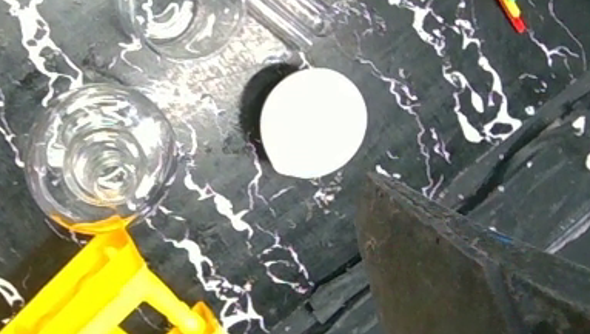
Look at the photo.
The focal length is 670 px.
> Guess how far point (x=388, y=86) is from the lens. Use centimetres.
About 43.9 cm
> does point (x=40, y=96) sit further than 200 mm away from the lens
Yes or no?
Yes
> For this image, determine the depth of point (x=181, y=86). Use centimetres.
About 38.4 cm
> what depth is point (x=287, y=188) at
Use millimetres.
About 428 mm
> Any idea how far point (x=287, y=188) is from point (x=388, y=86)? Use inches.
About 3.6 in
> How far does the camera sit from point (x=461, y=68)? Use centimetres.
About 45.7 cm
